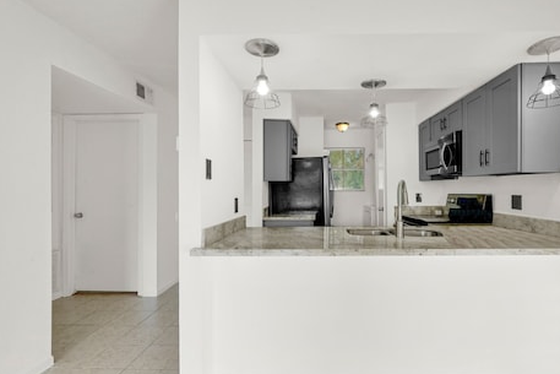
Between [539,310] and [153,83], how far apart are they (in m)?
4.09

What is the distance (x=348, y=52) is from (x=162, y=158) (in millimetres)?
2871

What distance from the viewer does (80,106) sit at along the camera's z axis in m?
4.01

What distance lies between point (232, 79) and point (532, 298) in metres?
2.43

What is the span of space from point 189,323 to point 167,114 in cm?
309

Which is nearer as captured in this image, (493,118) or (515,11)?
(515,11)

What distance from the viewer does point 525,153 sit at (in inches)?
90.6

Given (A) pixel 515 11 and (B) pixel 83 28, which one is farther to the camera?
(B) pixel 83 28

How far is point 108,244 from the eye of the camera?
14.5 ft

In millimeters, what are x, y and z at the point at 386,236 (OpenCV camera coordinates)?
(712, 326, 2353)

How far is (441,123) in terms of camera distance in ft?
12.4

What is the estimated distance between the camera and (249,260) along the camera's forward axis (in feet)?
7.22

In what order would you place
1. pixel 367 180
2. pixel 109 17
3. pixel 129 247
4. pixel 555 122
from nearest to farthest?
pixel 555 122
pixel 109 17
pixel 129 247
pixel 367 180

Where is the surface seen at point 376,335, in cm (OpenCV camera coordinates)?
(59, 89, 210)

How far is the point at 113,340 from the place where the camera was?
10.0 ft

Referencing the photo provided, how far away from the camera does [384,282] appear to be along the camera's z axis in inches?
83.3

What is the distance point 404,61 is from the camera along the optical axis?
237cm

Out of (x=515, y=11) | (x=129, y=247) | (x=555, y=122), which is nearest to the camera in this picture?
(x=515, y=11)

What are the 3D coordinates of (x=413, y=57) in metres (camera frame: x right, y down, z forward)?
(0.85, -0.82, 2.30)

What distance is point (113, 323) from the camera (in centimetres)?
345

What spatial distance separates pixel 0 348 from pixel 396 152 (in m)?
4.25

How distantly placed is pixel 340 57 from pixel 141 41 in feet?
5.32

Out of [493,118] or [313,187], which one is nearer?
[493,118]
